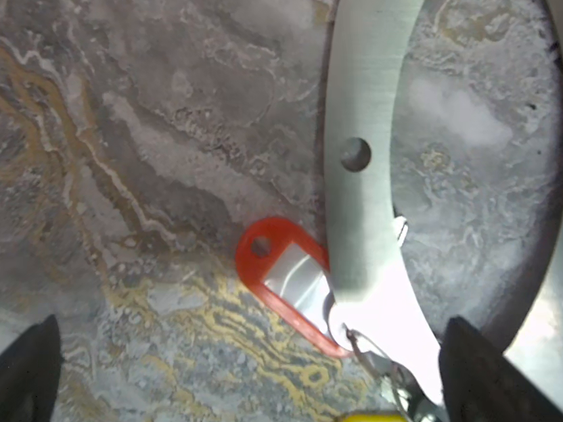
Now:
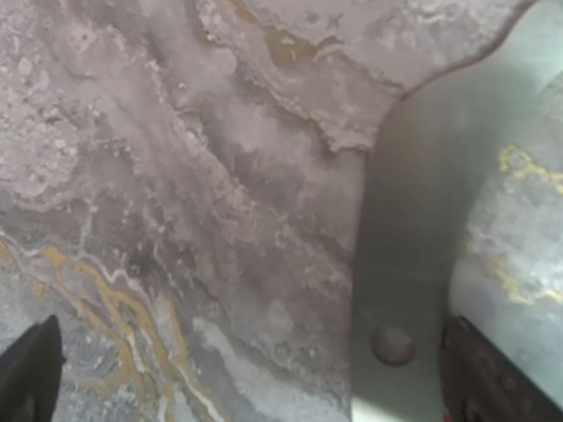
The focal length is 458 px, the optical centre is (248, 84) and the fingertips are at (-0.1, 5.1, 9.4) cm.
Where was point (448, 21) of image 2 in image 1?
out of view
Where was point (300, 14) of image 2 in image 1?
out of view
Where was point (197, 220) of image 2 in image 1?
[112, 0]
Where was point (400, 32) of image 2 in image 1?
out of view
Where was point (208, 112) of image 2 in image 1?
out of view
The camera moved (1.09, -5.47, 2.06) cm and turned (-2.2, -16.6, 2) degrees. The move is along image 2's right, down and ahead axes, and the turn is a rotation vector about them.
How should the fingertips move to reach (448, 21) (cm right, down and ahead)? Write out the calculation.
Same point in image 1: out of view, so can't triangulate
Depth ≈ 8.8 cm
Right of the camera = (x − centre x) × depth ÷ focal length = (448 − 248) × 8.8 ÷ 458 = 3.8 cm
Down from the camera = (y − centre y) × depth ÷ focal length = (21 − 84) × 8.8 ÷ 458 = -1.2 cm
From the fingertips = (right, down, depth) − fingertips = (3.8, -1.2, 8.8) − (-0.1, 5.1, 9.4) = (3.9, -6.3, -0.6) cm
If I closed now, would that point be between the fingertips? no
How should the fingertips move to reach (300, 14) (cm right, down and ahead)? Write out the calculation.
Same point in image 1: out of view, so can't triangulate
Depth ≈ 9.4 cm
Right of the camera = (x − centre x) × depth ÷ focal length = (300 − 248) × 9.4 ÷ 458 = 1.1 cm
Down from the camera = (y − centre y) × depth ÷ focal length = (14 − 84) × 9.4 ÷ 458 = -1.4 cm
From the fingertips = (right, down, depth) − fingertips = (1.1, -1.4, 9.4) − (-0.1, 5.1, 9.4) = (1.2, -6.5, 0.0) cm
If I closed now, would that point be between the fingertips? no
